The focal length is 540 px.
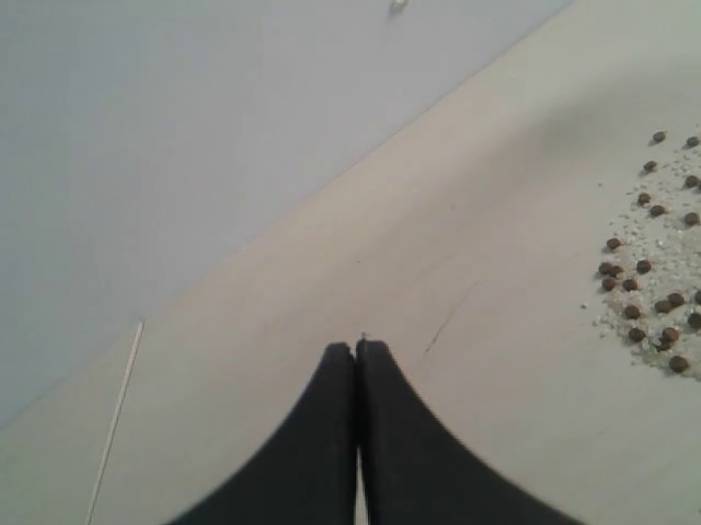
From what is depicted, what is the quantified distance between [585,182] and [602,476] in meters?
0.222

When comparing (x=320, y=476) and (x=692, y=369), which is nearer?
(x=320, y=476)

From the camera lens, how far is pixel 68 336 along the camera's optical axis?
722 millimetres

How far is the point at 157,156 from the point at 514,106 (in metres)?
0.400

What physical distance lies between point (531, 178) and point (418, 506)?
1.377ft

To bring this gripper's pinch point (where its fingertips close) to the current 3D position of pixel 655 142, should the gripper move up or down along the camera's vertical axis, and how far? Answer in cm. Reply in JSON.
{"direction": "up", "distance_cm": 10.0}

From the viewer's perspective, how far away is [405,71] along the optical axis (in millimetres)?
644

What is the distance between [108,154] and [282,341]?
30.7 centimetres

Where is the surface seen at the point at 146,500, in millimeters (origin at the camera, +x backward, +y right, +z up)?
(-454, -168, -219)

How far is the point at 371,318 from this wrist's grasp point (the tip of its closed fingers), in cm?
32.4

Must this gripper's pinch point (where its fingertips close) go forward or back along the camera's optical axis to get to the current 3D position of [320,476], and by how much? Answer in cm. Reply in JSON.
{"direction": "back", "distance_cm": 5.1}

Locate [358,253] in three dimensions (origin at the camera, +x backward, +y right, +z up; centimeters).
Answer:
(-52.6, 1.0, -1.5)

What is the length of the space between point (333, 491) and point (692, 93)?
44.9cm

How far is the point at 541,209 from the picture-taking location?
41.3 centimetres

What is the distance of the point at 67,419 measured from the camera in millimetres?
662

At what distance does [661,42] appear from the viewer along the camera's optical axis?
18.78 inches

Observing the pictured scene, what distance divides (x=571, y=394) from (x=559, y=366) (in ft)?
0.063

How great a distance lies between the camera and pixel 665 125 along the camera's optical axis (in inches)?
15.63

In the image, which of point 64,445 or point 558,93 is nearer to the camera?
point 558,93

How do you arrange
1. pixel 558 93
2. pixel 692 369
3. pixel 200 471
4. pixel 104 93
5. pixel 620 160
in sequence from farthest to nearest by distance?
pixel 104 93, pixel 558 93, pixel 200 471, pixel 620 160, pixel 692 369

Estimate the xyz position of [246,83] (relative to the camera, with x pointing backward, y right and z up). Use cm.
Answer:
(-61.0, -11.5, 17.4)

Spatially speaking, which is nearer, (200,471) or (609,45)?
(200,471)

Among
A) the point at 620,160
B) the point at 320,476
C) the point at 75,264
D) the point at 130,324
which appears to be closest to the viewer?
the point at 320,476

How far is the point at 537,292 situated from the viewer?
1.168 feet

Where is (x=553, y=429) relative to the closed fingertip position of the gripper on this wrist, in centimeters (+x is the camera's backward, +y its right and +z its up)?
(-16.5, 10.6, -6.8)

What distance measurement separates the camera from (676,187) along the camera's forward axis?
0.350m

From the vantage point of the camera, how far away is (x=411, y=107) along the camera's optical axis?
2.194ft
